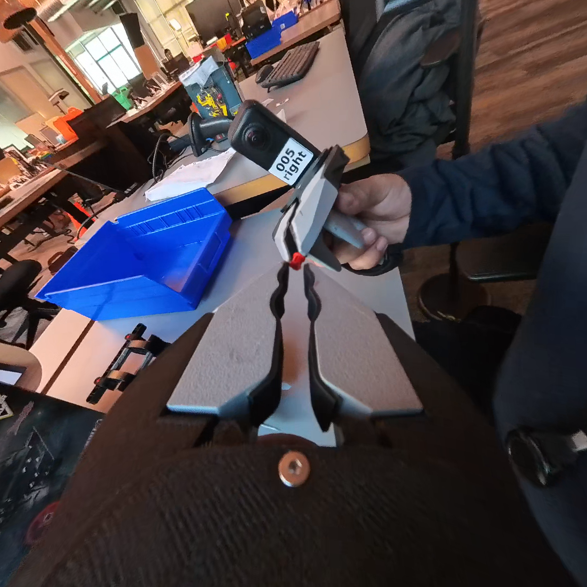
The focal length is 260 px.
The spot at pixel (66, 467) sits 28 cm from the camera.
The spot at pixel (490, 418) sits 27 cm from the camera.
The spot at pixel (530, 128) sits 26 cm from the camera.
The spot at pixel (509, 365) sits 22 cm from the camera.
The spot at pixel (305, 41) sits 206 cm from the camera.
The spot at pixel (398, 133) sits 83 cm from the camera.
